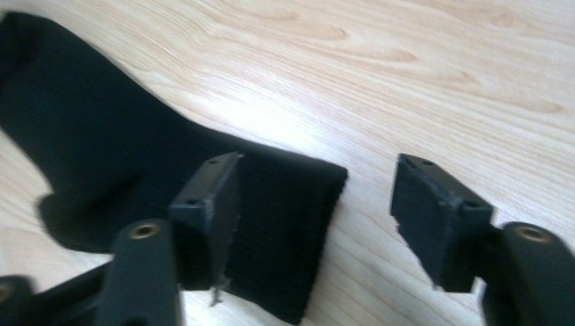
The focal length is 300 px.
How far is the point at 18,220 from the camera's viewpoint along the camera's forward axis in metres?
0.171

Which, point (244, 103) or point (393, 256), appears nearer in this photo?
point (393, 256)

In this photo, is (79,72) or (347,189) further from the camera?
(79,72)

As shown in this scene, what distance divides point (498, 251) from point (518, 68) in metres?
0.167

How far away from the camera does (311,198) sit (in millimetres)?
130

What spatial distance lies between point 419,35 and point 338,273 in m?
0.164

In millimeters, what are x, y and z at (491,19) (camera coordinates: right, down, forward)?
(139, -97, 197)

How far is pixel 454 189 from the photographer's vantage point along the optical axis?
7.5 cm

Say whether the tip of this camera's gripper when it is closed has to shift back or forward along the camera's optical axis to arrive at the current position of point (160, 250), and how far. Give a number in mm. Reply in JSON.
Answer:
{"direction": "back", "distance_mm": 51}

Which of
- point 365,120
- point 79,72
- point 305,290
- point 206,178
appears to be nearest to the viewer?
point 206,178

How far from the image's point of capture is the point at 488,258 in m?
0.066

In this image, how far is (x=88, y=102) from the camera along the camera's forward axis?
187 mm

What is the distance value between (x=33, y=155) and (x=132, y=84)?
0.074 metres

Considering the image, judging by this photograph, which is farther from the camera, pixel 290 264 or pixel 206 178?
pixel 290 264

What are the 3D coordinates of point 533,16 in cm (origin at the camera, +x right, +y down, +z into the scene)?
(16.4, -9.7, 19.4)

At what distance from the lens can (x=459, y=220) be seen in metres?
0.068

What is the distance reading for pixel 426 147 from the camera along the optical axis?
0.529ft

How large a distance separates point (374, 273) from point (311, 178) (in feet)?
0.176

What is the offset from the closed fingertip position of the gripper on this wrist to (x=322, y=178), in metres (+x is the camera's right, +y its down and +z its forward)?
(0.007, -0.001, 0.023)

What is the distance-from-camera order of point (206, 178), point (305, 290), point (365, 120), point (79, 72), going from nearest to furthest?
1. point (206, 178)
2. point (305, 290)
3. point (365, 120)
4. point (79, 72)

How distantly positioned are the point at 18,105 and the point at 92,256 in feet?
0.399

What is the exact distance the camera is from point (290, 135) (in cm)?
17.5

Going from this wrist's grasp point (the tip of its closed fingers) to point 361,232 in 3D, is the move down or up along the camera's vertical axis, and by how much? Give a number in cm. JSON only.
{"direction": "down", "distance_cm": 2.6}

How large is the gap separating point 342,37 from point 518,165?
0.432 ft

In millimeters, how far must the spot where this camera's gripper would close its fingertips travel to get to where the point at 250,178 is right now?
43

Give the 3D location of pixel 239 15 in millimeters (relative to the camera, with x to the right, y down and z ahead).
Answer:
(-36, -115, 228)

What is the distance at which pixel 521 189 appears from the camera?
0.478 ft
